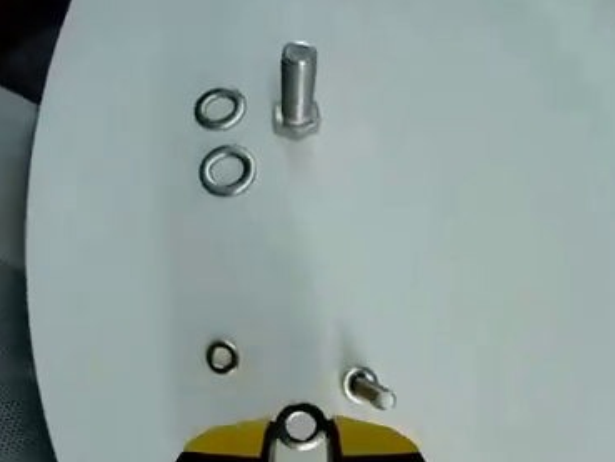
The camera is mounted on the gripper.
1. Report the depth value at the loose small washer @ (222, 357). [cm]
Somewhere near 18.8cm.
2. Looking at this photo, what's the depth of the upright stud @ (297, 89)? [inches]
That's 7.5in.
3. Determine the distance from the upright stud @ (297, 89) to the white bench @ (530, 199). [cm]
That's roughly 18.9cm.
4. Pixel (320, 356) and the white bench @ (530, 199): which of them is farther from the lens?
Probably the white bench @ (530, 199).
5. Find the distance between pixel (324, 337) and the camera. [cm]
Looks like 19.5cm.
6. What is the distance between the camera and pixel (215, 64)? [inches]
Maybe 9.8in.
